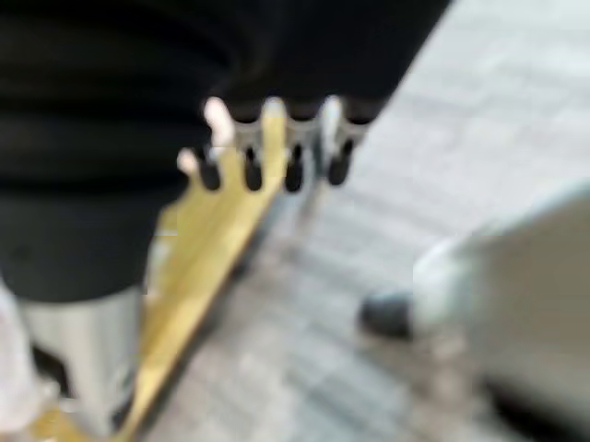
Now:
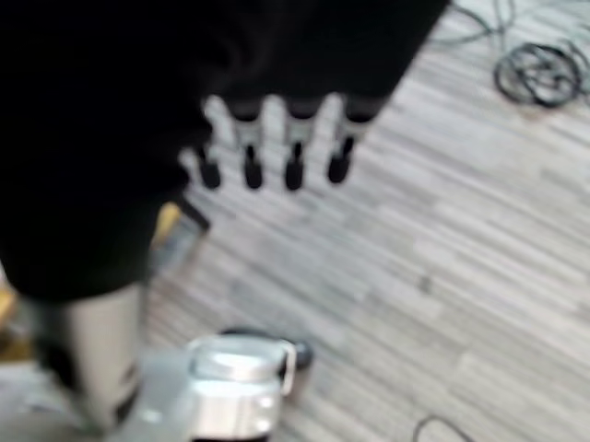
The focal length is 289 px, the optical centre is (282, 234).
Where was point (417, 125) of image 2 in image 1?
[571, 25]
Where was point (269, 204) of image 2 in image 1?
[396, 137]
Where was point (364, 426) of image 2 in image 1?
out of view
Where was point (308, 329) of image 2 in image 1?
hidden
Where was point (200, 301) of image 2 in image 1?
[327, 259]
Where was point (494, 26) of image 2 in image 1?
out of view
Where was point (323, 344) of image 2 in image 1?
hidden
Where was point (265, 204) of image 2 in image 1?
[391, 138]
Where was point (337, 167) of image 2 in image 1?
on the gripper
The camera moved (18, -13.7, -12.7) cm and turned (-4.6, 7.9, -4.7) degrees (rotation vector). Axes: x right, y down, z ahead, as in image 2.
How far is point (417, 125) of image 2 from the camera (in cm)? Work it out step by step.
In image 1: (571, 25)
Lens distortion: too large to triangulate
Estimated depth ≈ 70.1 cm
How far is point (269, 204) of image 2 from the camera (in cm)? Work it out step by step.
In image 1: (396, 137)
Lens distortion: small
With the camera's turn undone = (396, 137) rotated by (4.6, -7.9, 4.7) degrees = (363, 124)
Disparity in x = 363 − 269 = 94 px
Pixels from centre = 363 − 282 = 81 px
Depth = (focal length × move right − pixels from centre × move ahead) ÷ disparity = (289 × 18 − 81 × (-12.7)) ÷ 94 = (5202 − (-1028.7)) ÷ 94 = 6230.7 ÷ 94 = 66.3 cm
